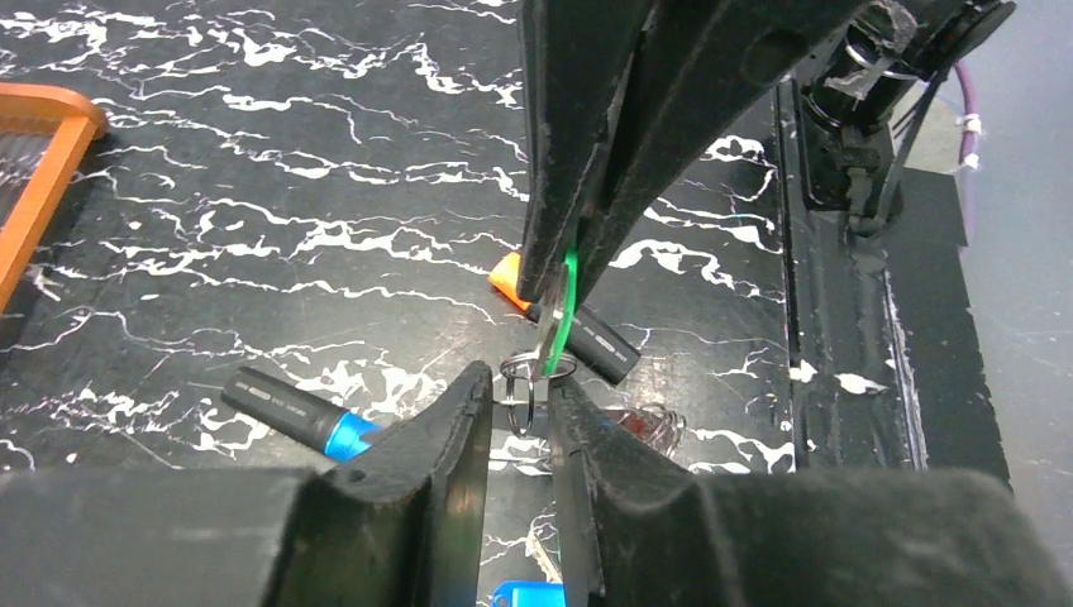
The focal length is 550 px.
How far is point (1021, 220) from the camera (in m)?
0.40
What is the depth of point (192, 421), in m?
0.32
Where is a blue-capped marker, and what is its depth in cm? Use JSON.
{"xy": [281, 405], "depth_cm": 30.7}
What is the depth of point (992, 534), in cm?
3.1
